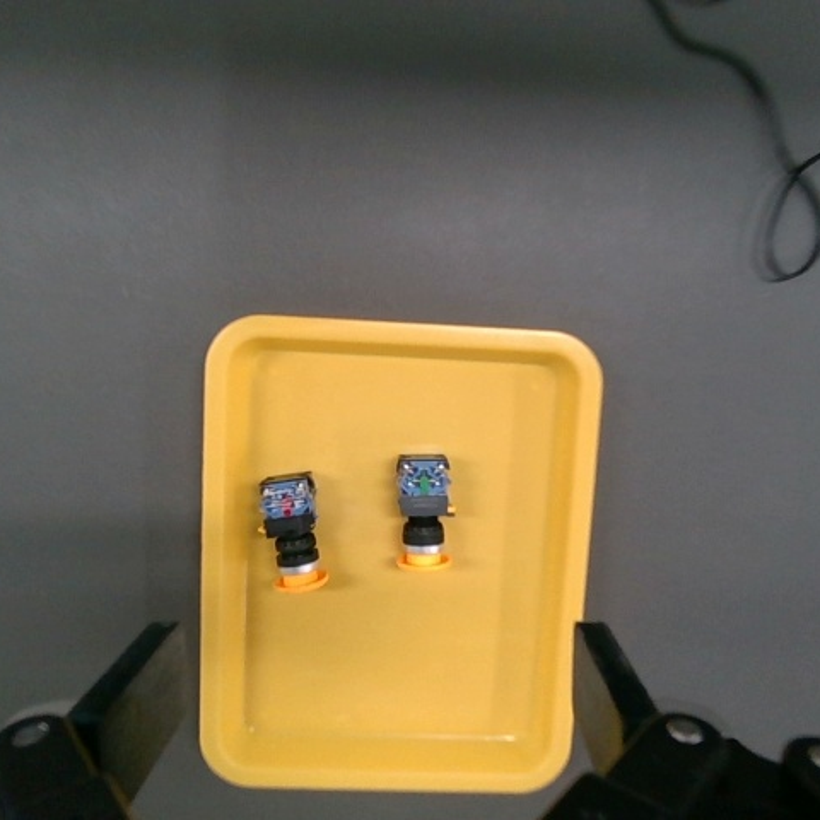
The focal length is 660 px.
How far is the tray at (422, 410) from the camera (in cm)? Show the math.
True size ≈ 26.4 cm
Edges: (201, 550), (586, 560)
Size in the image = sqrt((586 - 201)^2 + (560 - 550)^2) = 385 px
Distance from the camera = focal length * true size / size in the image = 660 * 26.4 / 385 = 45.3 cm
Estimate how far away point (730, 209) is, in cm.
46.6
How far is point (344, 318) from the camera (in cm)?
46.5
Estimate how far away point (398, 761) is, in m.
0.48
